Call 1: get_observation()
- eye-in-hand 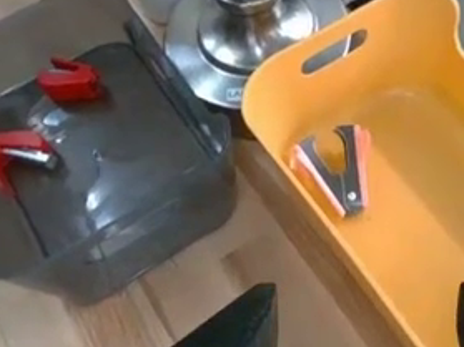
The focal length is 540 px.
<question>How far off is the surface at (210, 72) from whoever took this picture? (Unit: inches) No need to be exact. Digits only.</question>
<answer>14</answer>
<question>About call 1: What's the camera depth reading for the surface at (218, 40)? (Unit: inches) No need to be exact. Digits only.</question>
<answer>14</answer>
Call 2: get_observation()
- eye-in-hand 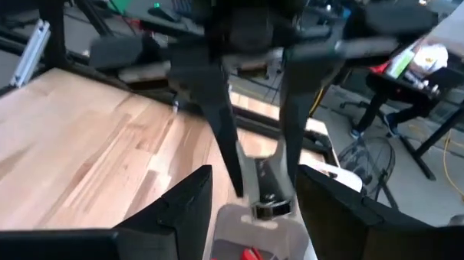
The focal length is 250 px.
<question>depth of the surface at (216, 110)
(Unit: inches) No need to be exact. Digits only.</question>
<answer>6</answer>
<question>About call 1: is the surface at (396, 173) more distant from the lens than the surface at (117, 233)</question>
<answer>yes</answer>
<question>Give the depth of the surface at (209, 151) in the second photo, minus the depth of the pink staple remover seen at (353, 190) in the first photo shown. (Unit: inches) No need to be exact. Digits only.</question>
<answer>9</answer>
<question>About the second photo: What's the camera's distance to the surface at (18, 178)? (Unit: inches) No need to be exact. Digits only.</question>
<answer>15</answer>
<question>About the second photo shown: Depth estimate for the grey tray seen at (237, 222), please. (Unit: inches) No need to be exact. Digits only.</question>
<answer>15</answer>
